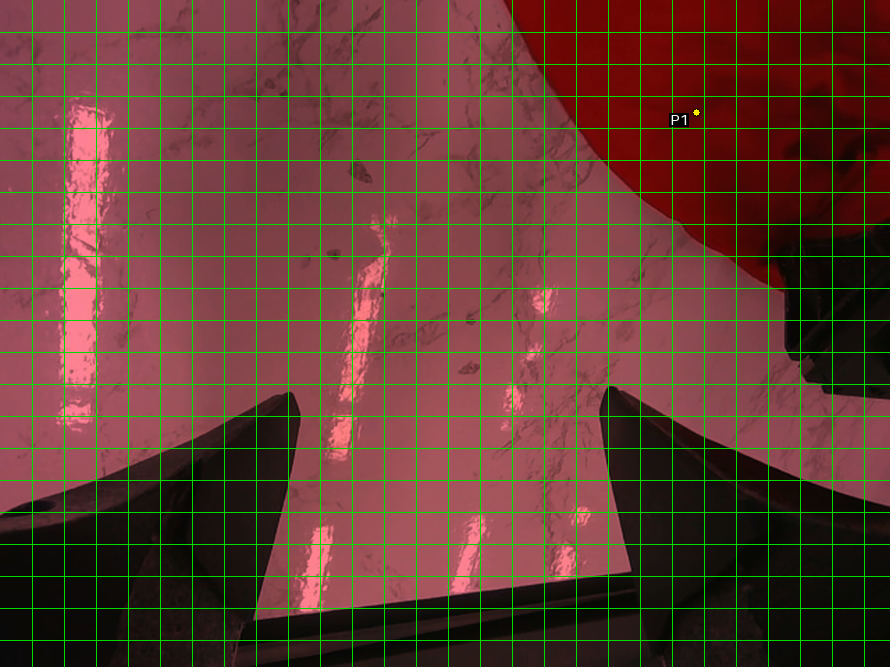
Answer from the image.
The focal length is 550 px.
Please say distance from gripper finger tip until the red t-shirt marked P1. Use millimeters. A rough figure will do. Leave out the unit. 199
